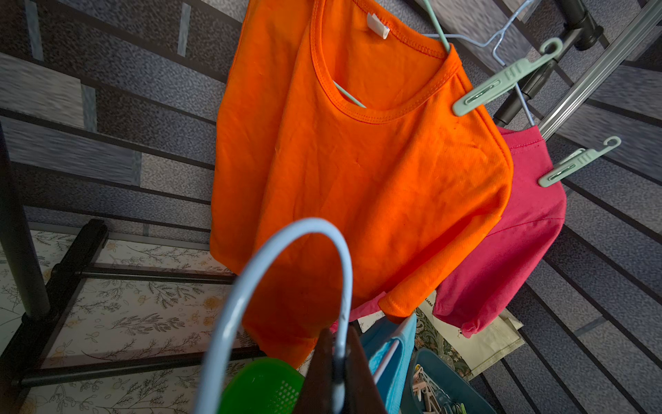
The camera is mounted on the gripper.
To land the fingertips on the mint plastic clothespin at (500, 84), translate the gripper 5.3 inches right, 3.4 inches up and 5.8 inches forward.
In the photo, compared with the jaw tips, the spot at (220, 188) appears higher.
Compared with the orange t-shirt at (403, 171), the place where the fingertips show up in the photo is lower.
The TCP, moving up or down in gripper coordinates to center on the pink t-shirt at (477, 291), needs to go 7.4 inches down.
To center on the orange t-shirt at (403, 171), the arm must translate right.
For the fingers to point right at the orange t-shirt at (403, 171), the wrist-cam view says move up.
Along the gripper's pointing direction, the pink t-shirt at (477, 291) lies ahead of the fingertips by 8.1 inches.
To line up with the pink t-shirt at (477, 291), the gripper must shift right.
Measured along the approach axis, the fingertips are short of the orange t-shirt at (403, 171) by 6.2 inches.
